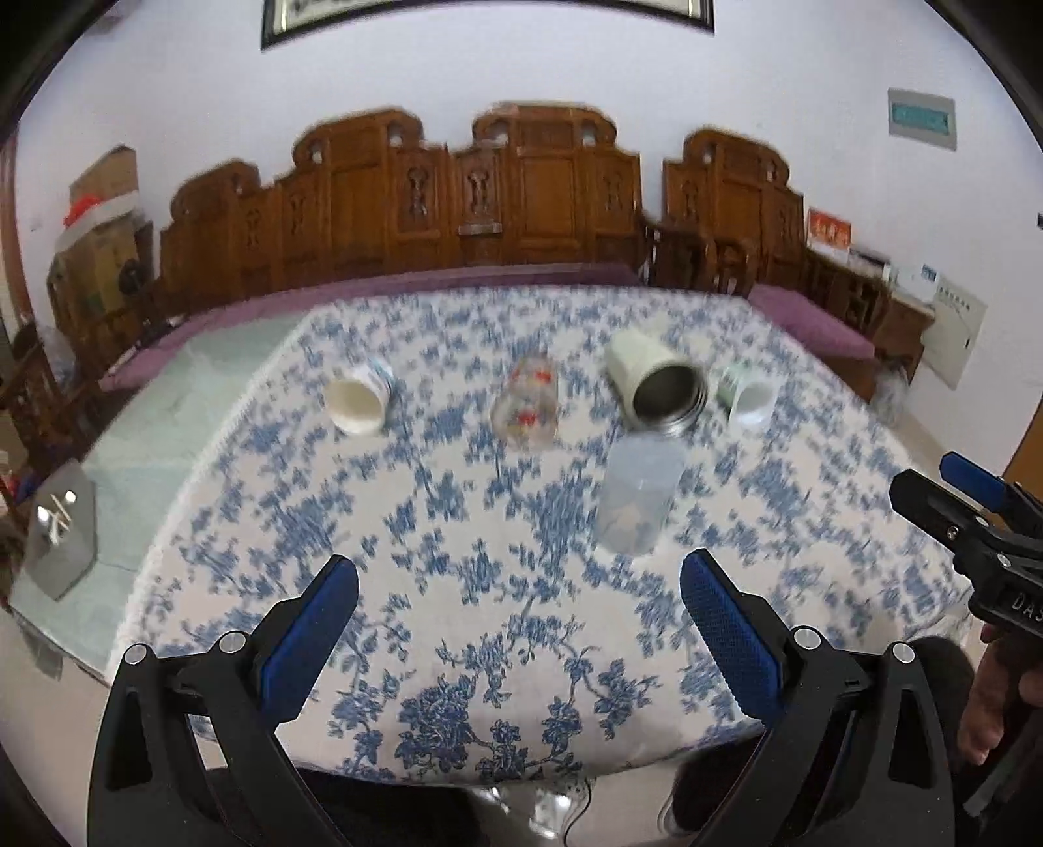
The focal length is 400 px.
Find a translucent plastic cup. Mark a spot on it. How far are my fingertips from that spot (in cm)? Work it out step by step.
Where the fingertips would meet: pixel (520, 547), depth ≈ 13.1 cm
Translucent plastic cup: pixel (637, 496), depth ≈ 26.4 cm
Ahead = object depth - fingertip depth = 26.4 - 13.1 = 13.3 cm
Right of the fingertips ≈ 8.0 cm
Down from the fingertips ≈ 0.2 cm
Total distance = √(ahead² + right² + down²) = √(13.3² + 8.0² + 0.2²) = 15.5 cm
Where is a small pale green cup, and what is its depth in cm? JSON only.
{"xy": [747, 395], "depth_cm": 41.9}
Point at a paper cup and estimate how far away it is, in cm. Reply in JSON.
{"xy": [359, 399], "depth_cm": 40.6}
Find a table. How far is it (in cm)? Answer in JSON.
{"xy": [496, 685], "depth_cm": 22.4}
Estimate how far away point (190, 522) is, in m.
0.31
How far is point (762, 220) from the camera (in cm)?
126.6
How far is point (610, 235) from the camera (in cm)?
131.8
